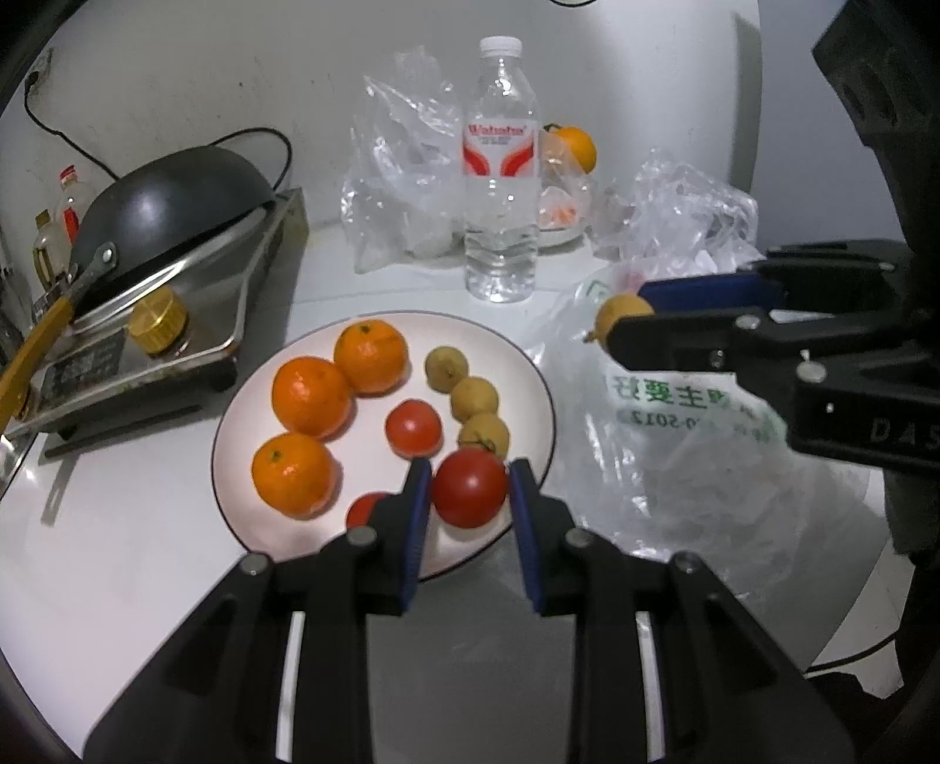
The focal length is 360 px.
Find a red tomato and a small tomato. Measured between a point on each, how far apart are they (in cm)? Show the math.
Red tomato: pixel (470, 500), depth ≈ 10.8 cm
Small tomato: pixel (413, 426), depth ≈ 16.6 cm
Difference in the image plane ≈ 3.1 cm
Depth difference = 16.6 - 10.8 = 5.8 cm
Total distance = √(difference in the image plane² + depth difference²) = √(3.1² + 5.8²) = 6.6 cm
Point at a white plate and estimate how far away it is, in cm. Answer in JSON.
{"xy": [241, 412], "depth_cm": 17.5}
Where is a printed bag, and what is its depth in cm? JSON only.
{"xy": [676, 435], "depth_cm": 19.0}
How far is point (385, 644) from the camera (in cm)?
11.5
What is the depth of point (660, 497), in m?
0.158
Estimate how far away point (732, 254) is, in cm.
25.3
